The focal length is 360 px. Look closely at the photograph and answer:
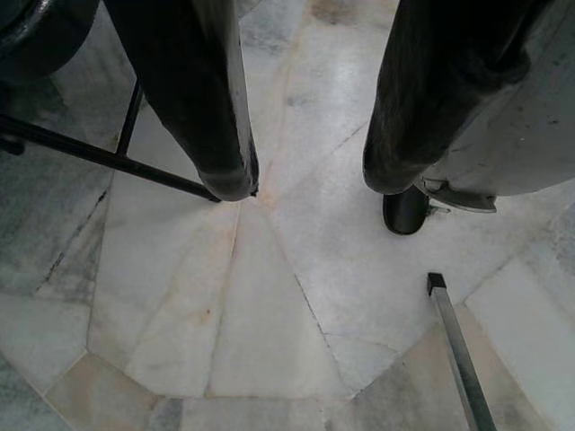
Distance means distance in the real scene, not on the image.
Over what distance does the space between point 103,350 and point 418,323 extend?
51.4cm

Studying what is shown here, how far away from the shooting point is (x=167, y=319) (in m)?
0.594

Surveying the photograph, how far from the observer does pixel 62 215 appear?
2.083ft

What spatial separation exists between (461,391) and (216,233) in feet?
1.353

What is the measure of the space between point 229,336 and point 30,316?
353 millimetres

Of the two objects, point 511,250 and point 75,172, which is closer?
point 511,250

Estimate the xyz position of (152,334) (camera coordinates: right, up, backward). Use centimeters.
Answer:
(-22.5, -19.3, -59.3)

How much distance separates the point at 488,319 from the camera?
1.769 ft

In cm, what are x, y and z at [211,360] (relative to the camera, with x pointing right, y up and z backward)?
(-12.4, -23.0, -57.8)

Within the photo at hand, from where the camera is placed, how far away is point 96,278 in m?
0.615

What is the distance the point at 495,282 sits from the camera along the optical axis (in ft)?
1.791

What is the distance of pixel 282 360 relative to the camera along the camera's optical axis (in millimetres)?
567

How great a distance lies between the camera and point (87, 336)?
0.602 meters

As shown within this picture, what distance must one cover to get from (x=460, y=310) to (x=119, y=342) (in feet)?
1.806

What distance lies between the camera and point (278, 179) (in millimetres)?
605

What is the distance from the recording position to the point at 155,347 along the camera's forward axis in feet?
1.934

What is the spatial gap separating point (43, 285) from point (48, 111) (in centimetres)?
31.4

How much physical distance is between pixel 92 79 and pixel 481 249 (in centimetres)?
73.0

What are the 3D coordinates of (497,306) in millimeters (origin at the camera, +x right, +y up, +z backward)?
(317, -134, -540)

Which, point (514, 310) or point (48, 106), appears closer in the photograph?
point (514, 310)

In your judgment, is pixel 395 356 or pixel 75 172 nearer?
pixel 395 356
